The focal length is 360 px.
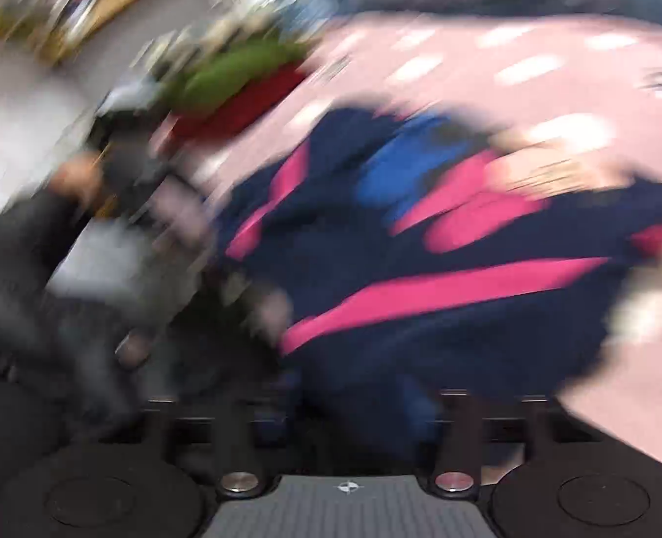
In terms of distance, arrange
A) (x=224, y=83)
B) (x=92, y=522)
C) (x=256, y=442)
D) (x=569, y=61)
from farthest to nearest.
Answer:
(x=224, y=83), (x=569, y=61), (x=256, y=442), (x=92, y=522)

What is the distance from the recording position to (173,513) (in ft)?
0.14

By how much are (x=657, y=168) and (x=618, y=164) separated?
0.127ft

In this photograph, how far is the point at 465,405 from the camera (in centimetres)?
8.3

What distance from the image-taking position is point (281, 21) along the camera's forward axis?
23.54 inches

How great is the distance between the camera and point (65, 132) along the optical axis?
46.53 inches

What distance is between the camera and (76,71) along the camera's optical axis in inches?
50.42

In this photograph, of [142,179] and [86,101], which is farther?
[86,101]

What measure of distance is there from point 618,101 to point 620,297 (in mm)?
275

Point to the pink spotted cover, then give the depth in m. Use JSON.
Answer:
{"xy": [644, 431], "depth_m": 0.115}

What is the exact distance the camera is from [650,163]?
216 mm

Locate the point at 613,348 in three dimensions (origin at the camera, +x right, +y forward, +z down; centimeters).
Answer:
(15.4, 15.5, 4.2)

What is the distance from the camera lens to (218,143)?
2.181 ft

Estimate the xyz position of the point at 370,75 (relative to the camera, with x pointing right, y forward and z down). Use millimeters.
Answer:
(67, 606, -354)

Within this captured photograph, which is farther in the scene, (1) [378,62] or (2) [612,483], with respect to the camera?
(1) [378,62]

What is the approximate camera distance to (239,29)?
1.786 feet

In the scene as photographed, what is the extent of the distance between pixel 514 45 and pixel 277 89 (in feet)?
1.45

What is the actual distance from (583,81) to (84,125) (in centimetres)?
179.6
